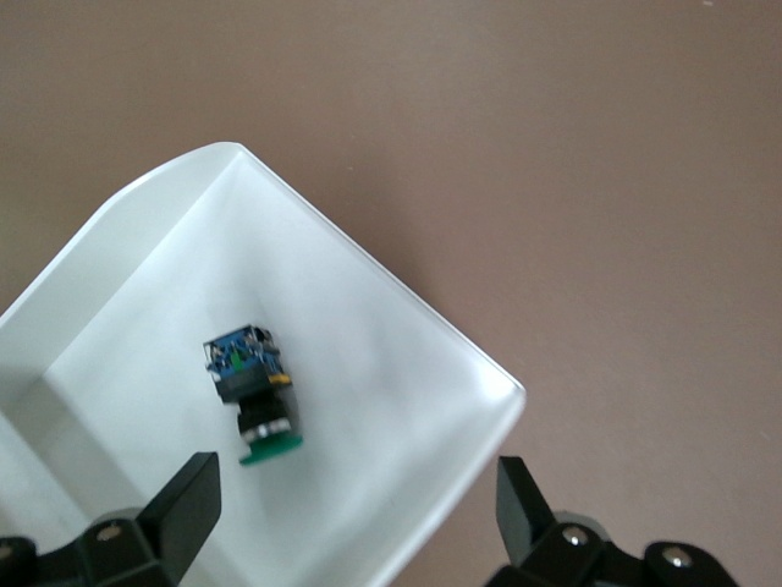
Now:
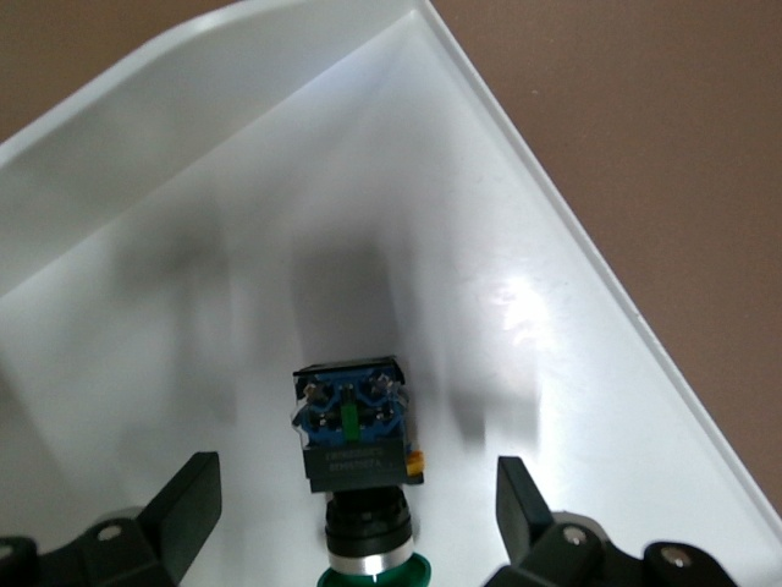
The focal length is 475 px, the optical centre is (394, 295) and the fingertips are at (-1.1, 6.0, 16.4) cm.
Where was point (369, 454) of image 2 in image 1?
[247, 375]
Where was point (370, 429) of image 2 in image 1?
[246, 363]
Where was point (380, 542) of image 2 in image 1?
[262, 418]
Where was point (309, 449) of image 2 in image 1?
[218, 381]
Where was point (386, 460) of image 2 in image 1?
[257, 376]
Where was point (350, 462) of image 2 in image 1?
[239, 382]
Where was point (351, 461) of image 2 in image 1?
[239, 381]
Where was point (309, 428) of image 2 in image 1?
[216, 370]
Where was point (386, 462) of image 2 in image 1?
[257, 377]
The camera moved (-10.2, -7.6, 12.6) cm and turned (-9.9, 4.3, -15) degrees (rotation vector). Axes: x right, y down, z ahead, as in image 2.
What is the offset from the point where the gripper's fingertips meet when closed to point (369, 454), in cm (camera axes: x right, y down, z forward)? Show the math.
Match in image 1: (247, 375)
Lens distortion: small
With the camera's turn undone = (247, 375) rotated by (9.9, -4.3, 15) degrees = (203, 248)
Disparity in y = 248 - 454 = -206 px
Pixels from centre = 248 - 295 = -47 px
Depth = (focal length * move down - pixels from centre * move ahead) / disparity = (475 * (-7.6) - (-47) * 12.6) / (-206) = (-3610 - (-592.2)) / (-206) = -3017.8 / (-206) = 14.6 cm
Right of the camera = (x - centre x) * depth / focal length = (369 - 394) * 14.6 / 475 = -0.8 cm
Down from the camera = (y - centre y) * depth / focal length = (454 - 295) * 14.6 / 475 = 4.9 cm
Offset = (right, down, depth) - fingertips = (-0.8, 4.9, 14.6) - (-1.1, 6.0, 16.4) = (0.3, -1.1, -1.8) cm
Is that point where the fingertips would close? maybe
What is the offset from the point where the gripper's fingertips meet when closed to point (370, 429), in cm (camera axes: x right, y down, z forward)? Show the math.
Match in image 1: (246, 363)
Lens distortion: small
With the camera's turn undone = (246, 363) rotated by (9.9, -4.3, 15) degrees = (204, 236)
Disparity in y = 236 - 429 = -193 px
Pixels from centre = 236 - 295 = -59 px
Depth = (focal length * move down - pixels from centre * move ahead) / disparity = (475 * (-7.6) - (-59) * 12.6) / (-193) = (-3610 - (-743.4)) / (-193) = -2866.6 / (-193) = 14.9 cm
Right of the camera = (x - centre x) * depth / focal length = (370 - 394) * 14.9 / 475 = -0.8 cm
Down from the camera = (y - centre y) * depth / focal length = (429 - 295) * 14.9 / 475 = 4.2 cm
Offset = (right, down, depth) - fingertips = (-0.8, 4.2, 14.9) - (-1.1, 6.0, 16.4) = (0.3, -1.8, -1.5) cm
Is that point where the fingertips would close? no
